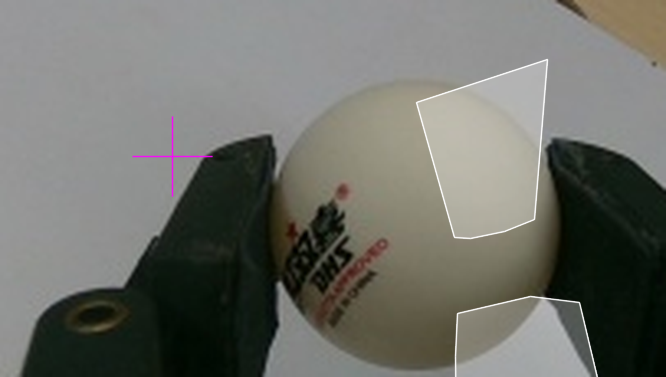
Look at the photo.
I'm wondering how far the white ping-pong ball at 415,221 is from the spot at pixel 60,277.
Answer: approx. 17 centimetres
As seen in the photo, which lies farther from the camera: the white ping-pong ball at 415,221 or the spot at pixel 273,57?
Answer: the spot at pixel 273,57
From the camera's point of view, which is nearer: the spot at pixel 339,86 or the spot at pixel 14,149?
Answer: the spot at pixel 14,149
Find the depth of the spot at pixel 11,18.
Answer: approx. 26 centimetres
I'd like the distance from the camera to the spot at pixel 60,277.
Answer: approx. 22 centimetres
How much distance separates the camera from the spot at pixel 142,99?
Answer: approx. 26 centimetres
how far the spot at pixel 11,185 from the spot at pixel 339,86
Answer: approx. 12 centimetres
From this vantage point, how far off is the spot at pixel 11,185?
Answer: approx. 23 centimetres
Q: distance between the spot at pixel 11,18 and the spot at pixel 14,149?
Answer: approx. 6 centimetres
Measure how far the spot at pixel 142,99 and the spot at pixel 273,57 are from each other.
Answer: approx. 5 centimetres
